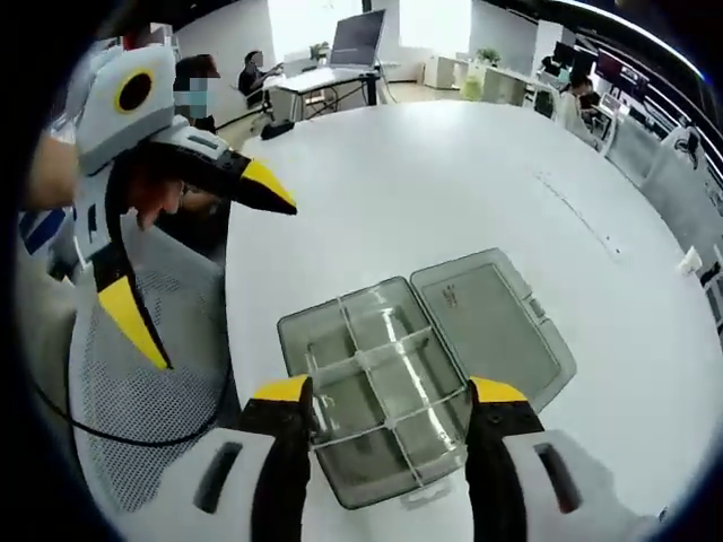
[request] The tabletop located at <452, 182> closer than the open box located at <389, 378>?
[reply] No
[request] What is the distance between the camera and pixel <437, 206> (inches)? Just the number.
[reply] 12.7
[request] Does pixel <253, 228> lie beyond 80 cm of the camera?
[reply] No
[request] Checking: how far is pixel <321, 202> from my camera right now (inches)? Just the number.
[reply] 13.2
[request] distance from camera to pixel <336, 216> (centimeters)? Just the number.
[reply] 31.8
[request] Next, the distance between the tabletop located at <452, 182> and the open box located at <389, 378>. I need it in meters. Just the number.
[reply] 0.309
